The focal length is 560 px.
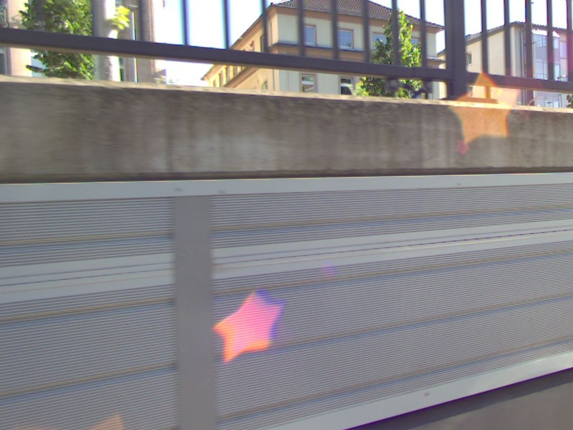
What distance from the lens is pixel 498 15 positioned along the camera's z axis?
220 centimetres

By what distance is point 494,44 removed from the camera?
7.42ft

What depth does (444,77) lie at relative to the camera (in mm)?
2114

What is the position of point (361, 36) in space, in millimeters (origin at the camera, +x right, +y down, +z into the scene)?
(270, -610, 1981)

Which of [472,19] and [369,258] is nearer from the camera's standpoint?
[369,258]

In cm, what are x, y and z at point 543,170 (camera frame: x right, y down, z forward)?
(104, -17, 215)

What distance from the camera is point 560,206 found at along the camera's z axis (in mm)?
2101

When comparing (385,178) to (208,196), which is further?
(385,178)

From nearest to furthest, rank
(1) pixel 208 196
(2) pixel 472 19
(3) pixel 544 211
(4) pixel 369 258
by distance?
(1) pixel 208 196 < (4) pixel 369 258 < (3) pixel 544 211 < (2) pixel 472 19

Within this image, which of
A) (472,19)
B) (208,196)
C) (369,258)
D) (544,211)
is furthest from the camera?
(472,19)

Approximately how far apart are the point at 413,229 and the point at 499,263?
397 mm

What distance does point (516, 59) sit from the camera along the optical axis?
2307 millimetres

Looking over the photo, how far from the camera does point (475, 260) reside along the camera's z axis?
6.44ft

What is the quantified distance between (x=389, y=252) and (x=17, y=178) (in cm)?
105

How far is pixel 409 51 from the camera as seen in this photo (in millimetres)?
2075

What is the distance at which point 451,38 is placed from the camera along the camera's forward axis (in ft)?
6.92

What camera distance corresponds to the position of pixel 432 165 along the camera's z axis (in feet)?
6.37

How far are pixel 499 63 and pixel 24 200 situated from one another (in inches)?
66.9

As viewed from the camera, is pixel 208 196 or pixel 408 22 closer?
pixel 208 196

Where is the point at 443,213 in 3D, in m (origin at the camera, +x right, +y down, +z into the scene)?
(0.55, 0.00, 1.91)

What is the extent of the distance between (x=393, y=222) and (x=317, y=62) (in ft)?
1.96

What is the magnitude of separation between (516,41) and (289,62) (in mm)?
1063

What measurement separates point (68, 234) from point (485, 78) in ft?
5.16
